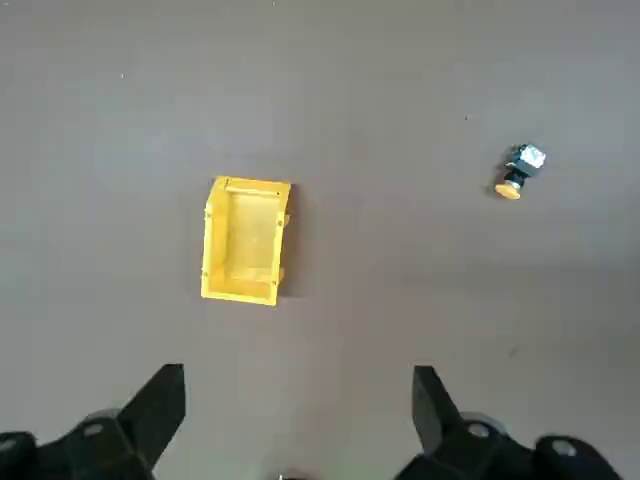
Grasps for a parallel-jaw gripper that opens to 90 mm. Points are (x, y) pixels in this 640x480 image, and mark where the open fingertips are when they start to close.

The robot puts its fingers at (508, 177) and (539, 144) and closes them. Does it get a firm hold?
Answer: No

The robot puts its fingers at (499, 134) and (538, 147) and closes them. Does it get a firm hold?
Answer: No

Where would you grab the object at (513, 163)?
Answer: [[498, 196], [527, 142]]

